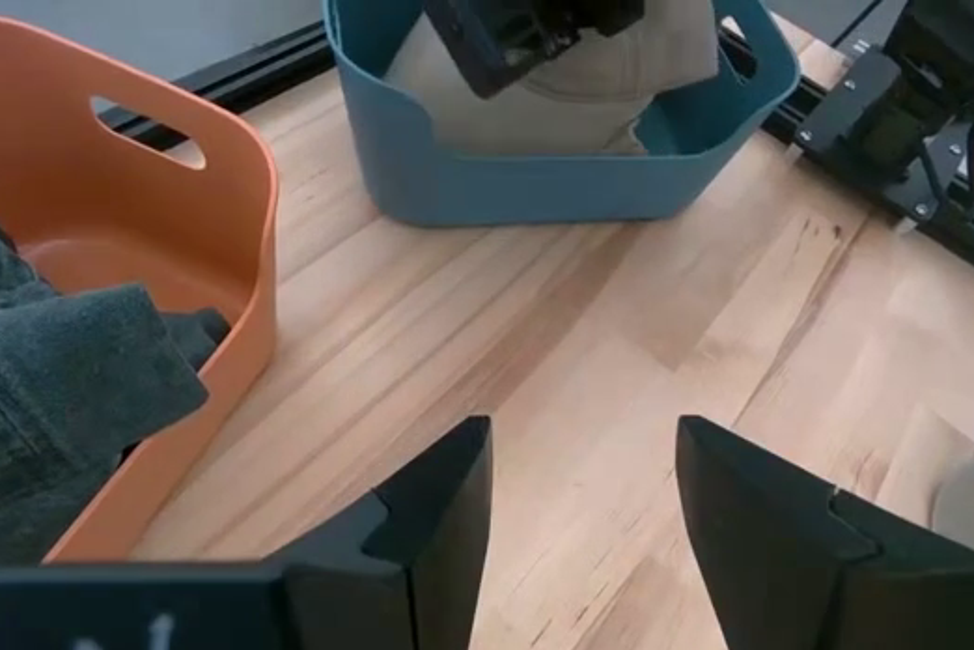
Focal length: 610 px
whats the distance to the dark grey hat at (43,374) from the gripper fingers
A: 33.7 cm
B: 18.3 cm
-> B
